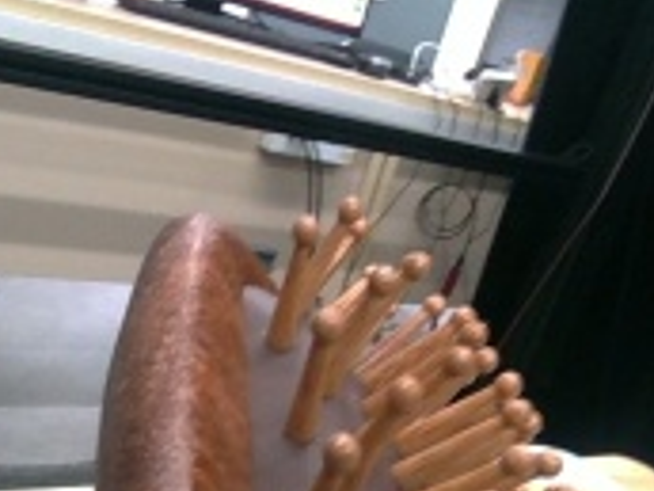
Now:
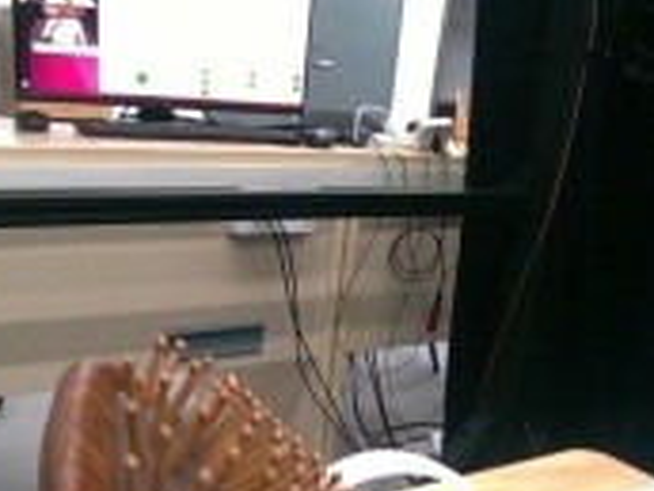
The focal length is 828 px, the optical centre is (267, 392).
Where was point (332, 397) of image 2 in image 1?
hidden
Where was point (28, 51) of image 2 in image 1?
out of view
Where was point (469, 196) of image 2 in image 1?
[524, 158]
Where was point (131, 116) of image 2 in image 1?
[177, 0]
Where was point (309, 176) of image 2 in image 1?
[357, 104]
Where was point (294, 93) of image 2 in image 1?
[355, 13]
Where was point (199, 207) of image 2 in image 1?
[240, 109]
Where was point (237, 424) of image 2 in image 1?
moved
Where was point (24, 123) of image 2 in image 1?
out of view
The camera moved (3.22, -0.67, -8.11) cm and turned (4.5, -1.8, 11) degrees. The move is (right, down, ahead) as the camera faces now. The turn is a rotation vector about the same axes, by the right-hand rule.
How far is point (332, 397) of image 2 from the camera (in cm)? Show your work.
Same point in image 1: hidden, so can't triangulate
Depth ≈ 174.1 cm
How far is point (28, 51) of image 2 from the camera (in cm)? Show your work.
Same point in image 1: out of view, so can't triangulate
Depth ≈ 154.9 cm
